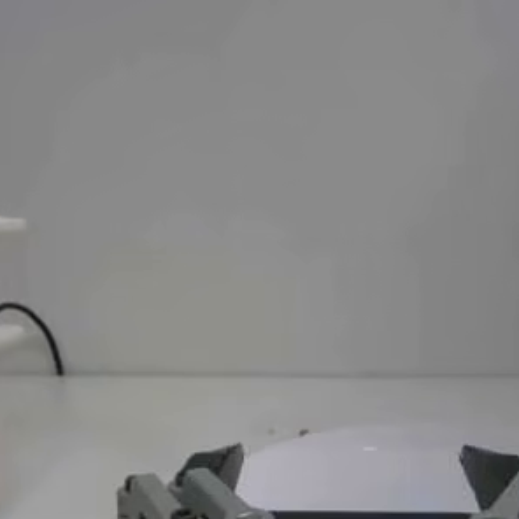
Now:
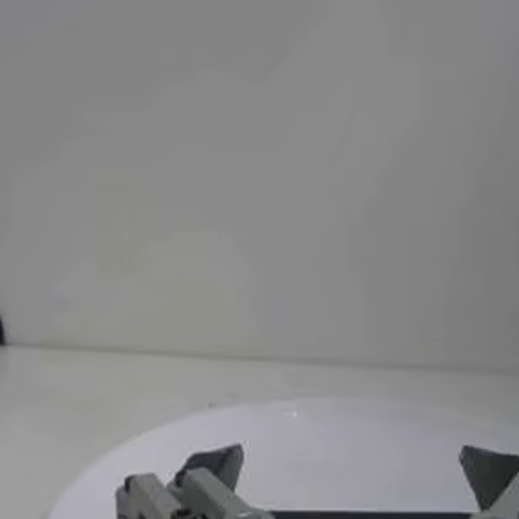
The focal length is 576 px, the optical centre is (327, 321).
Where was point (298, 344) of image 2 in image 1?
[351, 359]
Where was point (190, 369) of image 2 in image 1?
[244, 391]
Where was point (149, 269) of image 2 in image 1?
[198, 292]
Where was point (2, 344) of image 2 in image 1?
[61, 374]
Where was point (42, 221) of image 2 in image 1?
[91, 252]
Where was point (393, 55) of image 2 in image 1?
[433, 58]
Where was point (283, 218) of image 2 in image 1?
[328, 233]
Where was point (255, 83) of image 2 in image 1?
[292, 98]
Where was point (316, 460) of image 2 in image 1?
[382, 490]
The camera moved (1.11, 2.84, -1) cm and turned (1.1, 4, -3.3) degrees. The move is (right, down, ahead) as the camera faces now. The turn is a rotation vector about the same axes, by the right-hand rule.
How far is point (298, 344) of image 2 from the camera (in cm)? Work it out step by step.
Match in image 1: (351, 359)
Lens distortion: small
Corrected for the turn = (351, 359) rotated by (-1.1, -4, 3.3) degrees = (308, 370)
Disparity in y = 370 - 344 = 26 px
Pixels from centre = 370 - 321 = 49 px
Depth = (focal length * move down - pixels from centre * move ahead) / disparity = (576 * 2.84 - 49 * (-1)) / 26 = (1635.84 - (-49)) / 26 = 1684.84 / 26 = 64.8 cm
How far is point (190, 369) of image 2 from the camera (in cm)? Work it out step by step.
Match in image 1: (244, 391)
Lens distortion: small
Corrected for the turn = (244, 391) rotated by (-1.1, -4, 3.3) degrees = (198, 397)
Disparity in y = 397 - 369 = 28 px
Pixels from centre = 397 - 321 = 76 px
Depth = (focal length * move down - pixels from centre * move ahead) / disparity = (576 * 2.84 - 76 * (-1)) / 28 = (1635.84 - (-76)) / 28 = 1711.84 / 28 = 61.1 cm
